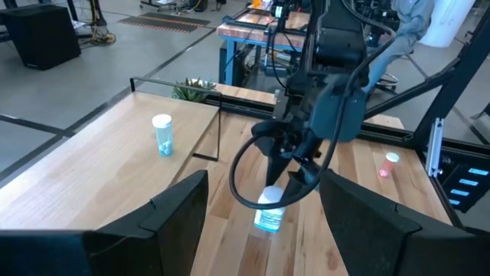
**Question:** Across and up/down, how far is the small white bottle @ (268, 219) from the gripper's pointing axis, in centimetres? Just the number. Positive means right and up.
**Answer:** [2.8, -22.7]

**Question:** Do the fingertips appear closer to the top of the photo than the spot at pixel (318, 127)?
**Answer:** no

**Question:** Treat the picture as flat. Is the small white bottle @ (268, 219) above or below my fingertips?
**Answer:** below

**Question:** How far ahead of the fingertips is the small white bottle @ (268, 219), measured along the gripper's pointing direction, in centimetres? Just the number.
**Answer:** 26.9

